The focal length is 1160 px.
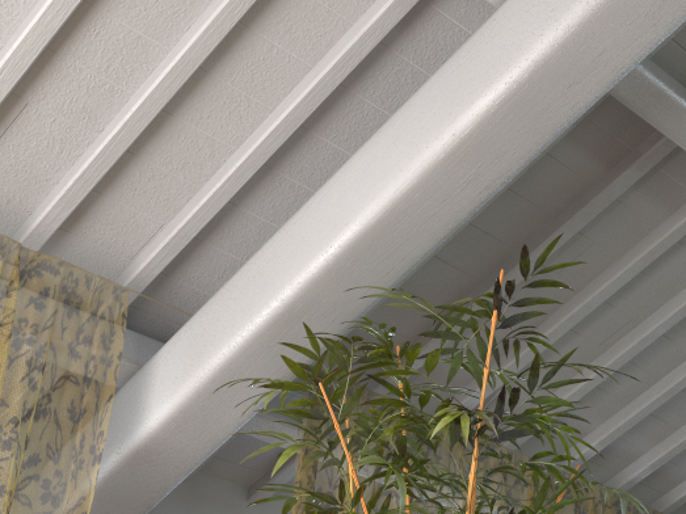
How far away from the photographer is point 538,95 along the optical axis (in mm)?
3361

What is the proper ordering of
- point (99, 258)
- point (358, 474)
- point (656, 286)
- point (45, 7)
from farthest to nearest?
1. point (358, 474)
2. point (656, 286)
3. point (99, 258)
4. point (45, 7)

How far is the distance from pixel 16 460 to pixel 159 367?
5.60 m

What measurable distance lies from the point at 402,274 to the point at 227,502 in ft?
6.58

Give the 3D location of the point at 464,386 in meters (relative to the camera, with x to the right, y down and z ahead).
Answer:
(0.55, 0.58, 5.22)

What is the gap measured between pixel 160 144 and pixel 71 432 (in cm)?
639

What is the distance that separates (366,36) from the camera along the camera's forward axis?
372 centimetres

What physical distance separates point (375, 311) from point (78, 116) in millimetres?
1540

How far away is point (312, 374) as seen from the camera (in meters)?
3.41

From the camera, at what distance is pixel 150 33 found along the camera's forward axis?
11.9 ft

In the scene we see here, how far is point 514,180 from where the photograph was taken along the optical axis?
4299 mm

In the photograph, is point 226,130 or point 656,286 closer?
point 226,130

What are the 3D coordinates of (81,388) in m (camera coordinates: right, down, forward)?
(-2.06, 1.04, 9.25)

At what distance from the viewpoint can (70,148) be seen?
3.88 metres

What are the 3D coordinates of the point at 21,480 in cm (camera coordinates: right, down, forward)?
(-257, 179, 939)

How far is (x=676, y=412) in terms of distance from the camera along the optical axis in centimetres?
572

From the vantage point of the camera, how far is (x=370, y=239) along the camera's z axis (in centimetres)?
363

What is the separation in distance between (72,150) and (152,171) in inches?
11.2

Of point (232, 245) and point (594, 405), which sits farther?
point (594, 405)

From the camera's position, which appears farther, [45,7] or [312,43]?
[312,43]

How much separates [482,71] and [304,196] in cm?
104

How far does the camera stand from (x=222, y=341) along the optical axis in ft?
12.8

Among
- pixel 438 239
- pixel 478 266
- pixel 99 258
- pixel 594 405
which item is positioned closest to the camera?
pixel 438 239
